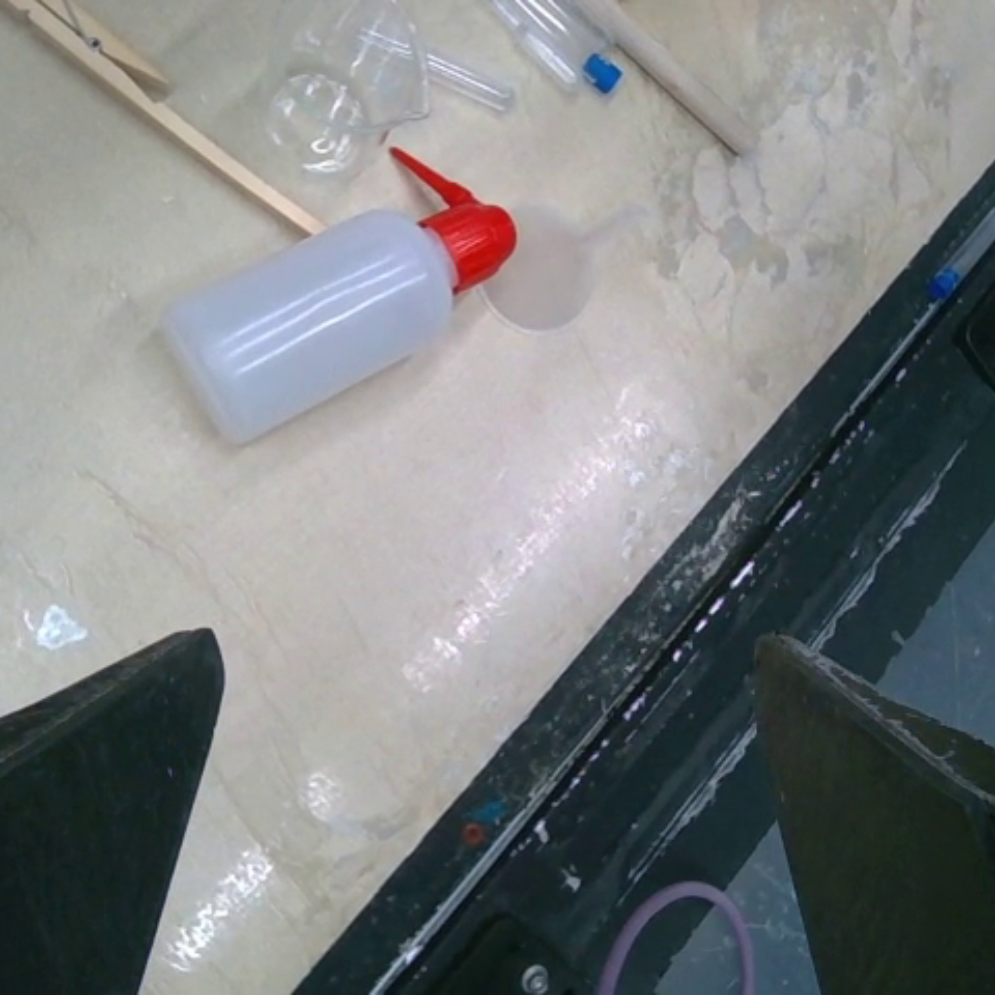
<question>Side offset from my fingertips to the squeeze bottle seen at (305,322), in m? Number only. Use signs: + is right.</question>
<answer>-0.077</answer>
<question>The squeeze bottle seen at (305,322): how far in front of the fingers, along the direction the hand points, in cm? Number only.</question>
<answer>19.4</answer>
